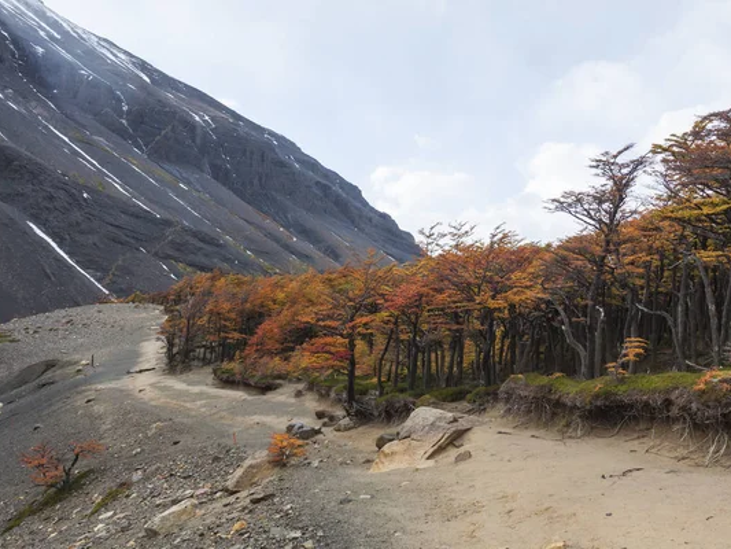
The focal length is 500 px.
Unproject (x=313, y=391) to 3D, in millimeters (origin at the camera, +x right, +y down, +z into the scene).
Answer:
(-2823, 6401, 27383)

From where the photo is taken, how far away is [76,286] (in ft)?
266

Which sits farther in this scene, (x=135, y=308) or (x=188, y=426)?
(x=135, y=308)

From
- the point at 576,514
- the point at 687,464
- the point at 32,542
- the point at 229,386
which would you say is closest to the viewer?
the point at 576,514

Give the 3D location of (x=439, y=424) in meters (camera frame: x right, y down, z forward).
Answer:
(2.16, 4.38, 14.51)

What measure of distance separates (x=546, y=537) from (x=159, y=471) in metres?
13.0

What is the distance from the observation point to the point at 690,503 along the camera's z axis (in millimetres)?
7147

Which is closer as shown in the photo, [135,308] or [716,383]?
[716,383]

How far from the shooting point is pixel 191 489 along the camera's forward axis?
13.7m

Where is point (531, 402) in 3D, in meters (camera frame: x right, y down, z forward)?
(5.15, 3.98, 15.37)

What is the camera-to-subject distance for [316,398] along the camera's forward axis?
26.2 meters

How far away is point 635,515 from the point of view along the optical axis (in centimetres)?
701

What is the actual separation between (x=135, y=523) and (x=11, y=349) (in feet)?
152

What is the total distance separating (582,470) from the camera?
392 inches

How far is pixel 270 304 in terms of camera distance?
39.6m

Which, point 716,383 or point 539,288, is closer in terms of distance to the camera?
point 716,383

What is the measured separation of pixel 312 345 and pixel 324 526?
46.6ft

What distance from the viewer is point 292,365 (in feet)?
103

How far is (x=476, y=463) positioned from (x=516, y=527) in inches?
174

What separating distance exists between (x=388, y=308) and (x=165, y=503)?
10877mm

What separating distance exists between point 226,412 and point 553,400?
1627 centimetres

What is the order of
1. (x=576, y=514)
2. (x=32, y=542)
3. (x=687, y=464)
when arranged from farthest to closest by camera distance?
(x=32, y=542), (x=687, y=464), (x=576, y=514)

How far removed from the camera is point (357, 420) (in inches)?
792
